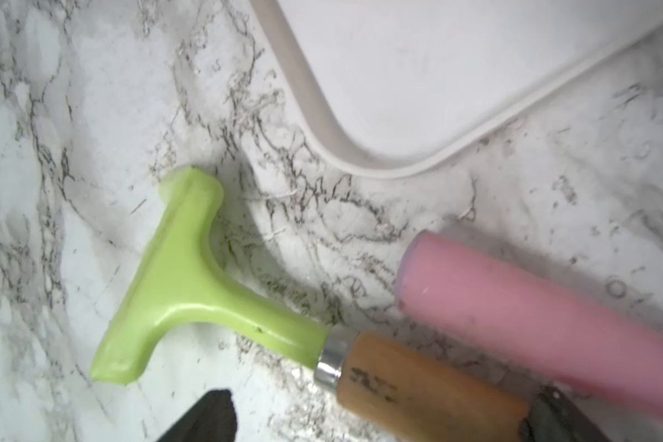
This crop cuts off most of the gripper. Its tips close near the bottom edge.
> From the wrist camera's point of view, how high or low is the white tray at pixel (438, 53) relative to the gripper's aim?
I'd say 7.3 centimeters up.
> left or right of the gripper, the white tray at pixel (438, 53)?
I'd say right.
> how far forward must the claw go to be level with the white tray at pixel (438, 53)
8.0 centimeters forward.
